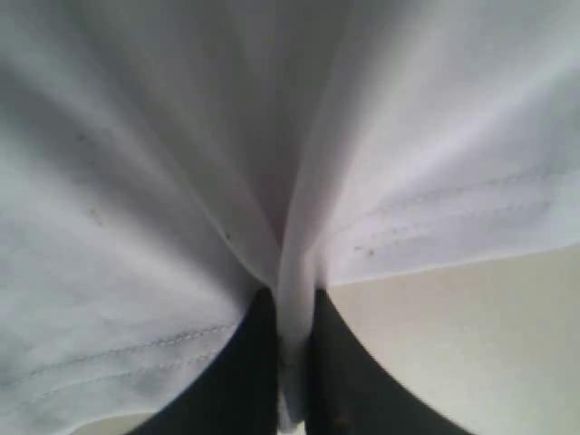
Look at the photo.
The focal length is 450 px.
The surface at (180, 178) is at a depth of 11 cm.
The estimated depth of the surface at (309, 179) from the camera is 11 cm.
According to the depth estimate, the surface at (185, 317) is 12 cm from the camera.
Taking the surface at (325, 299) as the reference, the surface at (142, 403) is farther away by 2 cm.
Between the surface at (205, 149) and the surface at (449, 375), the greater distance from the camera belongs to the surface at (449, 375).
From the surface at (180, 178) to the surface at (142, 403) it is 7 cm.
